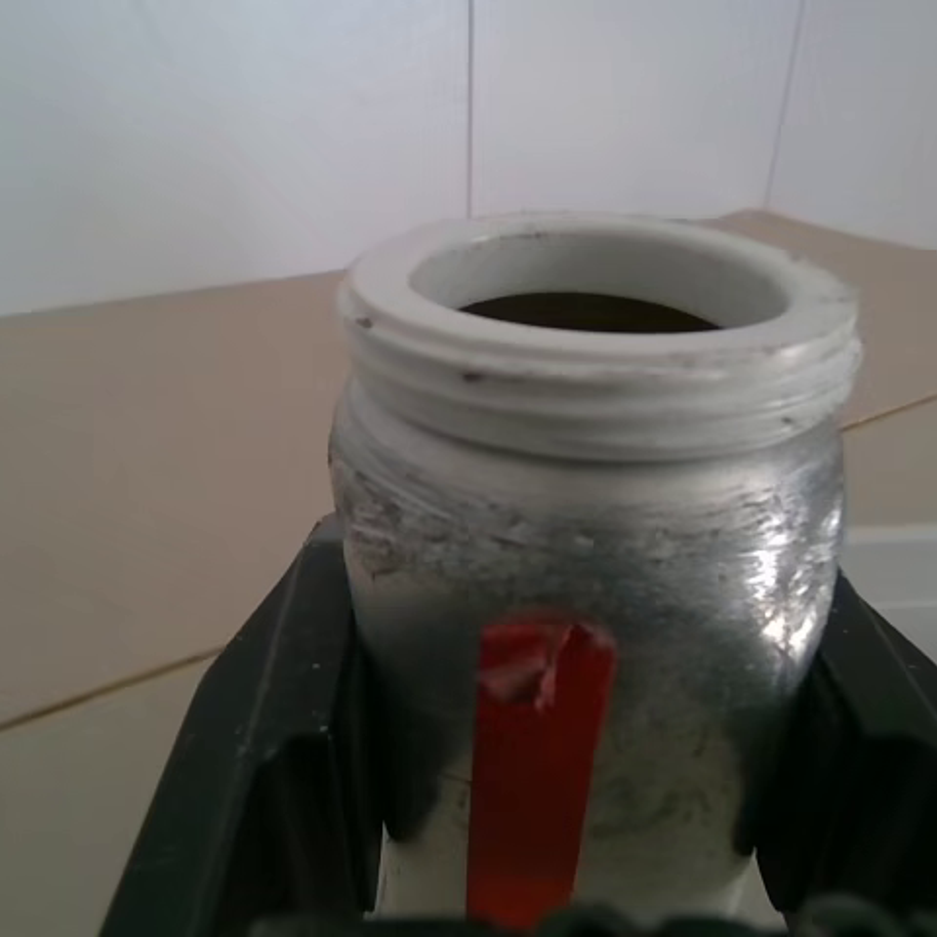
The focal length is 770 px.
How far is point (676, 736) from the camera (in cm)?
6.0
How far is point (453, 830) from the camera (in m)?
0.068
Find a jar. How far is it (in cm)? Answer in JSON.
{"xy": [631, 473], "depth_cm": 5.3}
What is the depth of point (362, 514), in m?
0.061
